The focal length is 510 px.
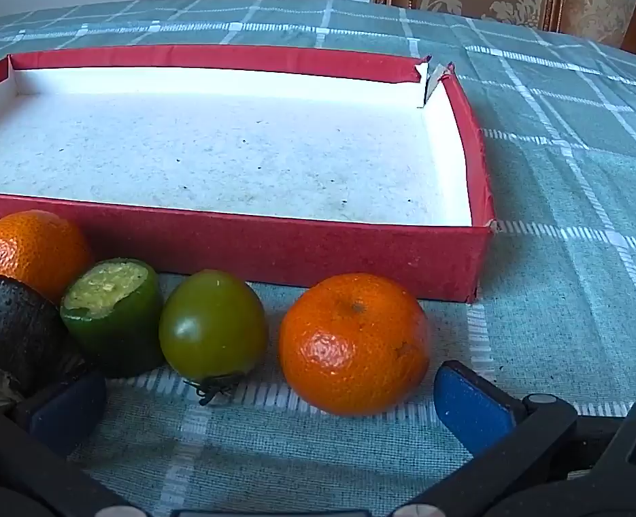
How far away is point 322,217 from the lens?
228 mm

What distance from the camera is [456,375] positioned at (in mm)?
127

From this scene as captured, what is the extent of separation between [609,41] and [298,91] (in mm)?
1016

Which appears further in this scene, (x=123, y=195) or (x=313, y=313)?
(x=123, y=195)

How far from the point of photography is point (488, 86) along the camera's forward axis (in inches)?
15.18

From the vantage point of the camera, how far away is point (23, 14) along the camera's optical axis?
23.96 inches

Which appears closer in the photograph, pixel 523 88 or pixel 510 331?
pixel 510 331

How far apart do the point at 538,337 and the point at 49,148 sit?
270mm

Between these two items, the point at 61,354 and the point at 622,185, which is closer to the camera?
the point at 61,354

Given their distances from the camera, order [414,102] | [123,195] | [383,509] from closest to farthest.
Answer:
[383,509], [123,195], [414,102]

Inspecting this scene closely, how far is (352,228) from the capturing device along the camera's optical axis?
0.547 ft

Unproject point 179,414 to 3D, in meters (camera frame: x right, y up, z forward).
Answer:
(-0.041, -0.047, 0.144)

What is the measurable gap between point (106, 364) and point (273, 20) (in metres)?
0.47

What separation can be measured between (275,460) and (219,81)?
263 mm

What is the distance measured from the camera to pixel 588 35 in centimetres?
94.4

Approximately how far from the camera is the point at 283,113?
307 mm

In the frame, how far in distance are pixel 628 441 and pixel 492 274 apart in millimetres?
141

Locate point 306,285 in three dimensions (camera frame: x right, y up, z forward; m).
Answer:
(-0.004, -0.010, 0.187)

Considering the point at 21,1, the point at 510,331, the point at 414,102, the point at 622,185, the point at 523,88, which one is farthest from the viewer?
the point at 21,1

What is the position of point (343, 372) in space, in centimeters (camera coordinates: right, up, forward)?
(0.7, -3.0, 13.3)

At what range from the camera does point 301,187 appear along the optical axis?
9.67 inches

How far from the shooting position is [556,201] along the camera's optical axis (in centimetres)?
25.2

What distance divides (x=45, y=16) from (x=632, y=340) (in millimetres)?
749
